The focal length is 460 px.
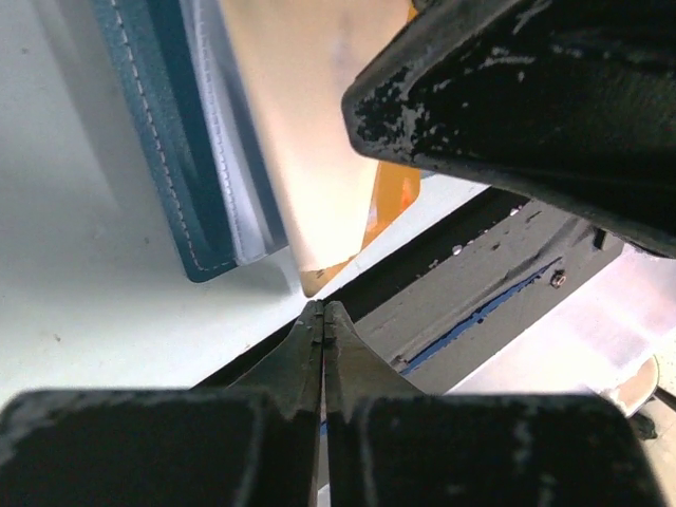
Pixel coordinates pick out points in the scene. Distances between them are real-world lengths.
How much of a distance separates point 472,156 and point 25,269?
9.5 cm

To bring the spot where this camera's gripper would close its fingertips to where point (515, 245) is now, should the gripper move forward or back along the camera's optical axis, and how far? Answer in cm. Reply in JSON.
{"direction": "forward", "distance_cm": 6.9}

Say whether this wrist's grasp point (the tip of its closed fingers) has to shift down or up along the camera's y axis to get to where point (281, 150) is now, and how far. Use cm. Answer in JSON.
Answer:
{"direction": "up", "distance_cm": 4.2}

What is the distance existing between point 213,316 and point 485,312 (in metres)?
0.153

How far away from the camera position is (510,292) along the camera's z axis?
24.4 cm

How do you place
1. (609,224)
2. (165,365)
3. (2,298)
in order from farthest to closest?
(165,365) → (2,298) → (609,224)

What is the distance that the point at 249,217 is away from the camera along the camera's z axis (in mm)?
111

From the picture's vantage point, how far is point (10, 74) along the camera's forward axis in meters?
0.077

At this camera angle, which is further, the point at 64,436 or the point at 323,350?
the point at 323,350

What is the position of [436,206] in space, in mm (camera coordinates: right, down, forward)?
(36, -17, 168)

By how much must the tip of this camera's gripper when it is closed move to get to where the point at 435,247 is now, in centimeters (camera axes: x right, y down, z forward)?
(4.4, -2.2, 3.5)

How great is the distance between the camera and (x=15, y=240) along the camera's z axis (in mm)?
93

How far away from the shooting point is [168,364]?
140mm

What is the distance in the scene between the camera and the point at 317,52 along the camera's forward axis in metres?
0.093

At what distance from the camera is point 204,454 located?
0.031 m

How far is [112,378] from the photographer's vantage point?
0.429ft

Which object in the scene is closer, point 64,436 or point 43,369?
point 64,436

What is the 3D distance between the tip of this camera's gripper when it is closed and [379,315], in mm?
44

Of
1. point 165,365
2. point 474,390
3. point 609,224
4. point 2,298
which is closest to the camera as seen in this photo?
point 609,224

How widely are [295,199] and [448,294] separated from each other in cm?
12.1

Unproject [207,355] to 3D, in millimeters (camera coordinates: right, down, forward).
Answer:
(-43, 33, 147)

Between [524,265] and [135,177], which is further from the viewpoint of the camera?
[524,265]

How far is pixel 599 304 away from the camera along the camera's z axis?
0.364 metres

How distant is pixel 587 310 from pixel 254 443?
14.78 inches

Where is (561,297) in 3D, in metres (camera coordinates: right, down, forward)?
(0.143, 0.028, 0.292)

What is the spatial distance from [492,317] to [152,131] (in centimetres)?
20.8
